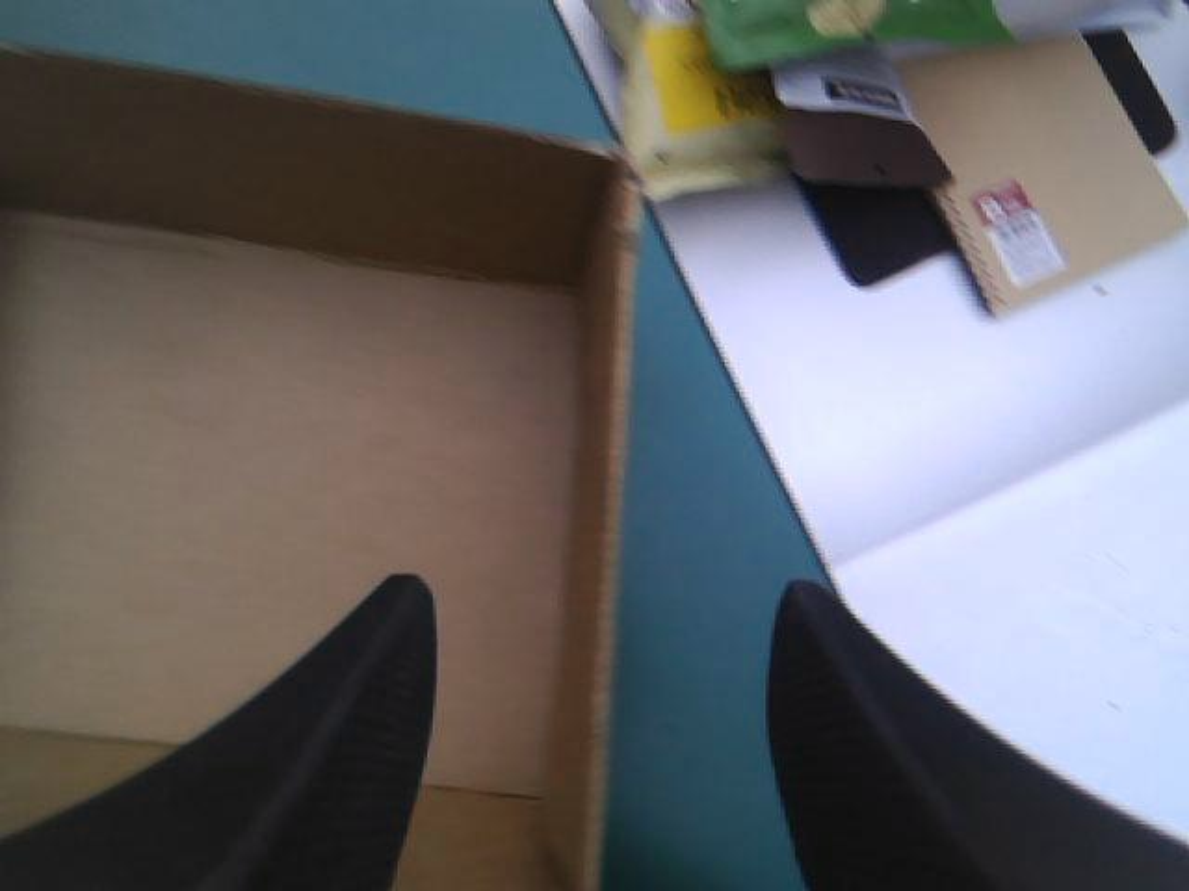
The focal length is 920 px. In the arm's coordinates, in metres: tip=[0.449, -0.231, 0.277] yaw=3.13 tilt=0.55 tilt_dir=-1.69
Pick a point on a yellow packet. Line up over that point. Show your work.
Yellow packet: at (686, 101)
Spot straight below the gripper: (552, 599)
Gap right in the image: about 0.058 m
Gap up in the image: about 0.228 m
Image right, in the arm's axes = (cos(yaw), sin(yaw)) = (cos(3.13), sin(3.13)) = (-1.000, 0.012)
Image up, in the arm's axes = (-sin(yaw), cos(yaw)) = (-0.012, -1.000)
Move = gap right * image right + gap up * image up = 0.058 * (-1.000, 0.012) + 0.228 * (-0.012, -1.000) = (-0.061, -0.227) m
Target = tip + move = (0.449, -0.231) + (-0.061, -0.227) = (0.388, -0.458) m
Length of the move = sqrt((-0.061)^2 + (-0.227)^2) = 0.235 m
Lined up before moving (within 0.02 m)? 0.235 >= 0.02, so no
